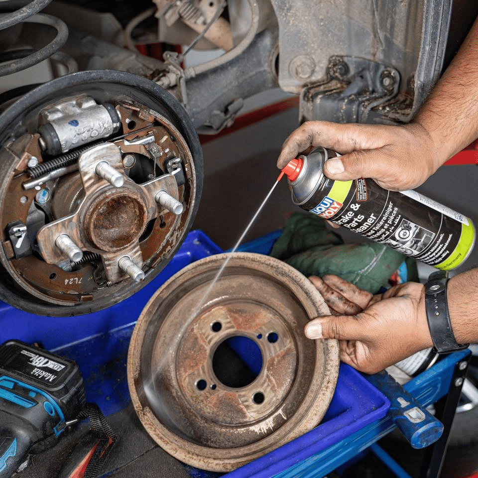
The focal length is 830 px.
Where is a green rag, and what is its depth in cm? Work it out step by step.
Position in the image: (337, 254)
Edge pixels: (279, 237), (415, 275)
Size in the image = √((415 - 279)² + (275 - 237)²) = 141 px
True size ≈ 17.5 cm
Distance = focal length · true size / size in the image = 830 · 17.5 / 141 = 103.0 cm
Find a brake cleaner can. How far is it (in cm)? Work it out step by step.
Position in the image: (382, 213)
Edge pixels: (282, 170), (470, 250)
Size in the image = √((470 - 282)² + (250 - 170)²) = 204 px
True size ≈ 21.8 cm
Distance = focal length · true size / size in the image = 830 · 21.8 / 204 = 88.7 cm
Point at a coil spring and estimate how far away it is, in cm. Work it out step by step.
Position in the image: (59, 162)
Edge pixels: (29, 176), (103, 142)
Size in the image = √((103 - 29)² + (176 - 142)²) = 81 px
True size ≈ 7.5 cm
Distance = focal length · true size / size in the image = 830 · 7.5 / 81 = 76.9 cm
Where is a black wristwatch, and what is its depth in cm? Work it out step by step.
Position in the image: (439, 313)
Edge pixels: (433, 273), (446, 352)
Size in the image = √((446 - 433)² + (352 - 273)²) = 80 px
True size ≈ 8.4 cm
Distance = focal length · true size / size in the image = 830 · 8.4 / 80 = 87.2 cm
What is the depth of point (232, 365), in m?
1.014
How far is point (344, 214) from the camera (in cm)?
85.6
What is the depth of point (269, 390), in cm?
90.0
